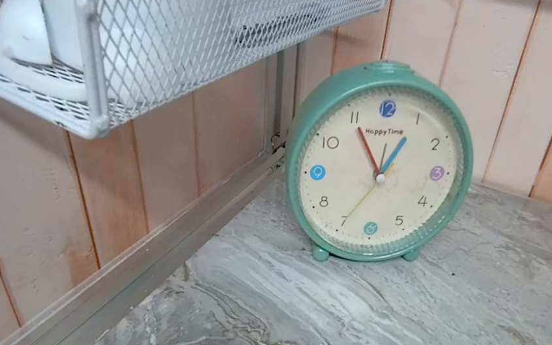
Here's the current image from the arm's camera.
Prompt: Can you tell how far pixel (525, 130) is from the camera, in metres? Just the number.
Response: 0.418

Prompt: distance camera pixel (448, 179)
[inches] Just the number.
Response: 11.4

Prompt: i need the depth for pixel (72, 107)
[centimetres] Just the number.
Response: 17.9

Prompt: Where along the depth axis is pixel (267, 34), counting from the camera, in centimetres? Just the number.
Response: 27.8

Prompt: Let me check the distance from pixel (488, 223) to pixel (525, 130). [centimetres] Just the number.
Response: 12.0

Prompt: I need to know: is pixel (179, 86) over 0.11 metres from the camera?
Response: Yes.

